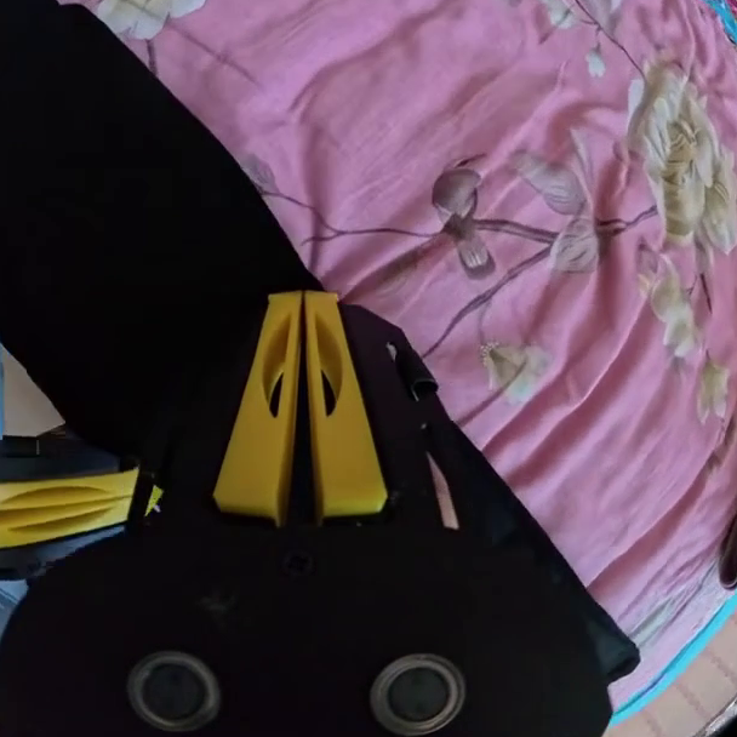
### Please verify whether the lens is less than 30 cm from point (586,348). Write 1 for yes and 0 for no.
1

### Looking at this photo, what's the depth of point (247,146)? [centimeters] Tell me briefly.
Seen from the camera, point (247,146) lies at a depth of 14.3 cm.

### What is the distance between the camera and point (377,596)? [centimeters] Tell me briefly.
In this image, the depth of point (377,596) is roughly 4.9 cm.

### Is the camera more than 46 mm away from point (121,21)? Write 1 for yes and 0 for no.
1

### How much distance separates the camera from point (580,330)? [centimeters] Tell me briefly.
From the lens, point (580,330) is about 18.8 cm away.

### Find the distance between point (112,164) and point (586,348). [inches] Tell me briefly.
Straight-line distance, point (112,164) to point (586,348): 11.6 in.

